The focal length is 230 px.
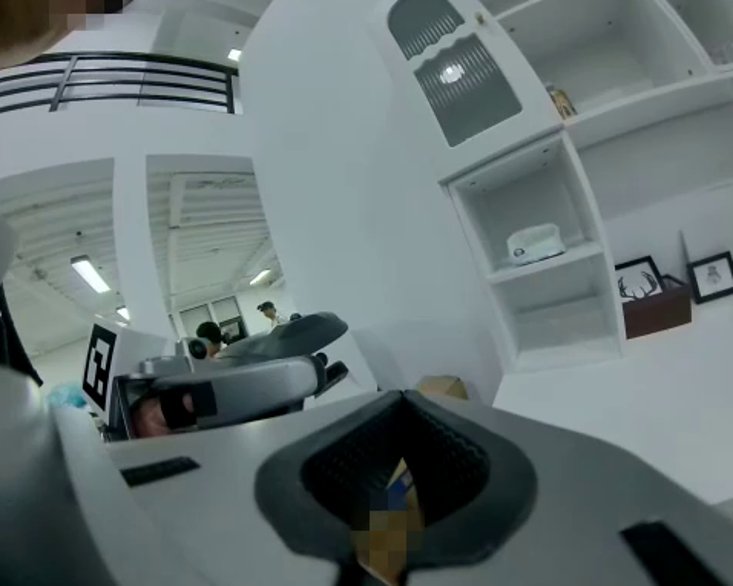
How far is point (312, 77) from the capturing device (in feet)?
3.38

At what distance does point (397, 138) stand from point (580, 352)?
3.083 feet

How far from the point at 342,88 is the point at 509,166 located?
97.3 cm

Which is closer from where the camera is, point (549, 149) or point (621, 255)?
point (549, 149)

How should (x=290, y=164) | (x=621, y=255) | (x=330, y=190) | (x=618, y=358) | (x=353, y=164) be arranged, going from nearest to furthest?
(x=618, y=358) < (x=621, y=255) < (x=353, y=164) < (x=330, y=190) < (x=290, y=164)

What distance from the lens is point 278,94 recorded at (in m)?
1.28

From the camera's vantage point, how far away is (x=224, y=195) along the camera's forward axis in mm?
2365

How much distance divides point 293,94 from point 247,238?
10.064 feet

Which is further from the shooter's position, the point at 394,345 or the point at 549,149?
the point at 394,345

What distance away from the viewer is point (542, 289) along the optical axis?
590mm

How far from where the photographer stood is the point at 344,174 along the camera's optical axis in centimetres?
103.3

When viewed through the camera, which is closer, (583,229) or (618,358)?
(618,358)

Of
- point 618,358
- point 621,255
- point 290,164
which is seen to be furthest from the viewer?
point 290,164

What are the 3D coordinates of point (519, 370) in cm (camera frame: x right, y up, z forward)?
(37.2, -20.0, 48.5)

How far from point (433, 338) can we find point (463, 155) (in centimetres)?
70.2

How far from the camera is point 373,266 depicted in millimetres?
1048

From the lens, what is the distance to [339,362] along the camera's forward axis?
0.87 m

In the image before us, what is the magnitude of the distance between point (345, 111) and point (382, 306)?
0.95 meters

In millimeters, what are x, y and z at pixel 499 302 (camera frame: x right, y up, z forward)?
(317, -27, 499)

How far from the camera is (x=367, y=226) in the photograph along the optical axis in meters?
1.01

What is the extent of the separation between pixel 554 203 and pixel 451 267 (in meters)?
0.40

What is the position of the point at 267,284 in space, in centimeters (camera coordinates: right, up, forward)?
(-243.3, 19.3, 562.3)

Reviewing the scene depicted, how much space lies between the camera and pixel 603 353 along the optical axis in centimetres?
35.4
